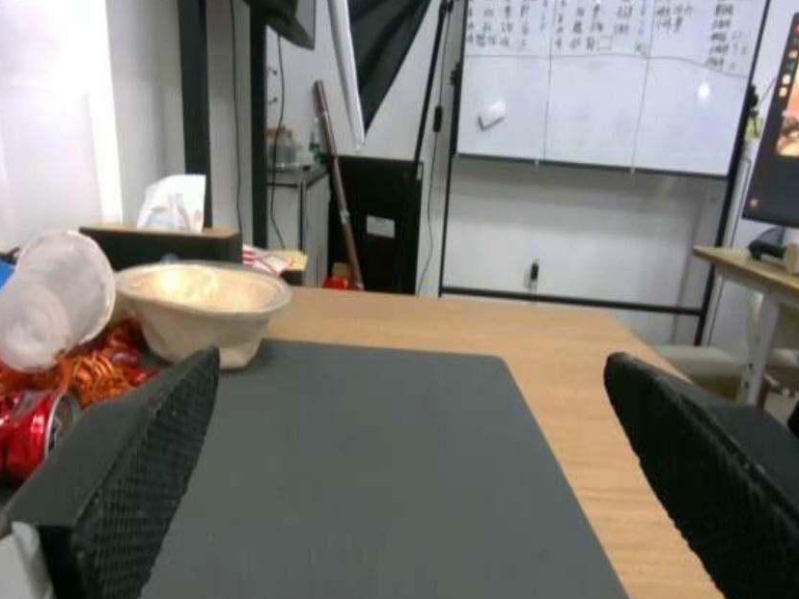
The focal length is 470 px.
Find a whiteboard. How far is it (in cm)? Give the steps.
Location: (630, 81)
Opposite edges: (463, 66), (747, 85)
Apparent size = √((747 - 463)² + (85 - 66)²) = 285 px
Physical size ≈ 146.0 cm
Distance from the camera = focal length × physical size / apparent size = 470 × 146.0 / 285 = 240.8 cm
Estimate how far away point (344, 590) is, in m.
0.297
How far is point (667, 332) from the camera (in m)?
3.057
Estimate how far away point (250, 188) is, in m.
1.421
